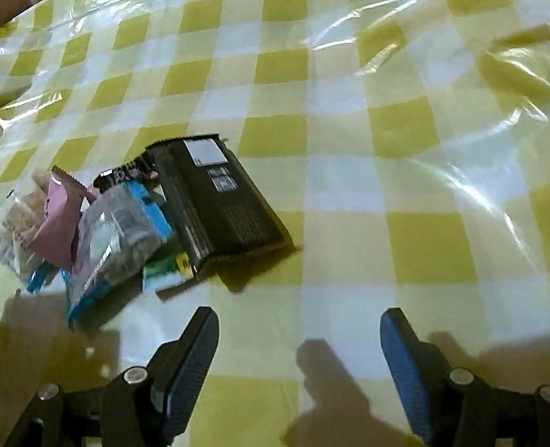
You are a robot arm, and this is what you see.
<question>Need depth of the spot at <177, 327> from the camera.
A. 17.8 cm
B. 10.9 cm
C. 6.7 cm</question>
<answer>A</answer>
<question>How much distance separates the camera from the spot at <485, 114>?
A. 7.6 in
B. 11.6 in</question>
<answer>A</answer>
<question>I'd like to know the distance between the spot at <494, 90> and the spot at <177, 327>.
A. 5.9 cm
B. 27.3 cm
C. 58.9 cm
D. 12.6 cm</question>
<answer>B</answer>
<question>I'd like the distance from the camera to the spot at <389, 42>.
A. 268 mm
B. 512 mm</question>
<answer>A</answer>
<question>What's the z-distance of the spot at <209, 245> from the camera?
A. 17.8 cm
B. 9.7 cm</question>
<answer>A</answer>
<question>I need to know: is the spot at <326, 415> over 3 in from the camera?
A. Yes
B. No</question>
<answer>A</answer>
